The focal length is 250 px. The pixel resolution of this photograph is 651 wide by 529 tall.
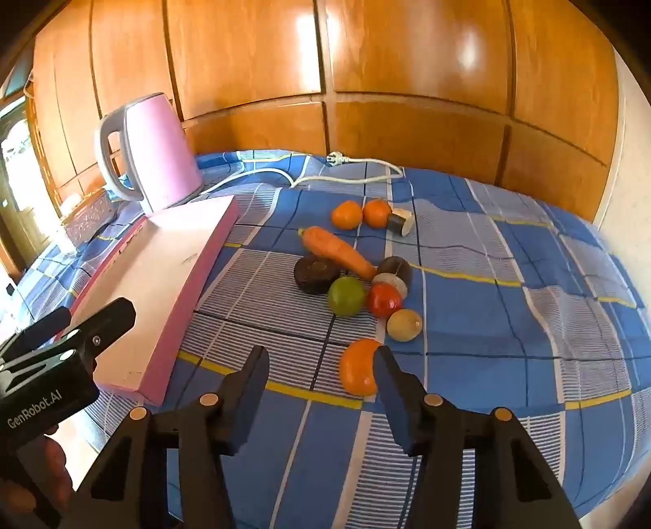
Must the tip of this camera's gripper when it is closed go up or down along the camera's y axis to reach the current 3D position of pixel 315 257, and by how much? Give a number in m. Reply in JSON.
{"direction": "up", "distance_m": 0.061}

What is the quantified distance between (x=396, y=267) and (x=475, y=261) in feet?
0.41

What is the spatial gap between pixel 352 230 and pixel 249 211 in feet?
0.53

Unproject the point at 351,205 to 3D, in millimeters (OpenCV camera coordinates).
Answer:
(39, -96, 296)

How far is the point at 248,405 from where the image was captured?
8.1 centimetres

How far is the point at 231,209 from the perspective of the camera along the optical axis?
31.9 cm

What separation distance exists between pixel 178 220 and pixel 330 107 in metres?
0.36

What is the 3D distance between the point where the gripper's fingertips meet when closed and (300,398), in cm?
5.3

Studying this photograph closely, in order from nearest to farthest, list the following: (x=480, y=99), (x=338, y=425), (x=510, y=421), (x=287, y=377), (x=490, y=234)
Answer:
(x=510, y=421) < (x=338, y=425) < (x=287, y=377) < (x=490, y=234) < (x=480, y=99)

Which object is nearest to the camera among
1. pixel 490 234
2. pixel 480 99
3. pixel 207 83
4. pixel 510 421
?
pixel 510 421

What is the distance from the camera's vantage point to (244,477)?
0.387 feet

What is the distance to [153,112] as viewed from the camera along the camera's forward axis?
0.28 metres

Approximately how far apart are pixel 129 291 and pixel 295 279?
0.711ft

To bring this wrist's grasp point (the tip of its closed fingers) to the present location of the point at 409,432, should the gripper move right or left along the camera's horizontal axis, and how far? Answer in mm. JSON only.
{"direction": "right", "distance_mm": 27}

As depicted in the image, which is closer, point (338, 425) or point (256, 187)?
point (338, 425)

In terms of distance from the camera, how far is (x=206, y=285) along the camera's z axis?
24.6 centimetres

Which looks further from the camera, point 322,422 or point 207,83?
point 207,83

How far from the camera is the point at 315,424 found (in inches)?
5.67

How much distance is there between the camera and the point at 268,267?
0.26 m

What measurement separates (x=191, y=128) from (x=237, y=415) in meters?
0.67

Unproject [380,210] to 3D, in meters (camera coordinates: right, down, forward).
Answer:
(0.075, -0.090, 0.293)

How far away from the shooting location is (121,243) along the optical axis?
11.59 inches

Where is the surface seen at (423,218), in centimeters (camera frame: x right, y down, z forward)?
(14.4, -9.1, 31.9)

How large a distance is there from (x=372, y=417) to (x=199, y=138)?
66.9 cm

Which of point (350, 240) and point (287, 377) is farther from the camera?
point (350, 240)

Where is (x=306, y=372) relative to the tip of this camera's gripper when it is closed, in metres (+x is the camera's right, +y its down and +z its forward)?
(-0.010, 0.028, 0.044)

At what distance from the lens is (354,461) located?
0.12 meters
